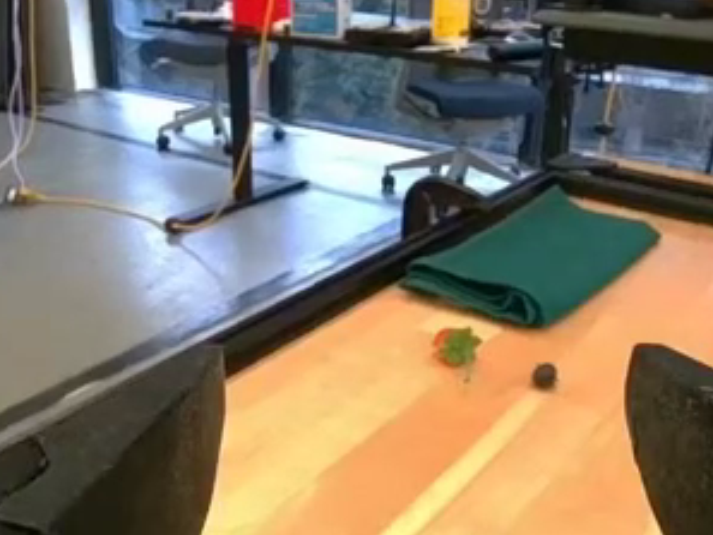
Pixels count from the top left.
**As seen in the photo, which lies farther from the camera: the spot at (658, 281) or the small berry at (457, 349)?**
the spot at (658, 281)

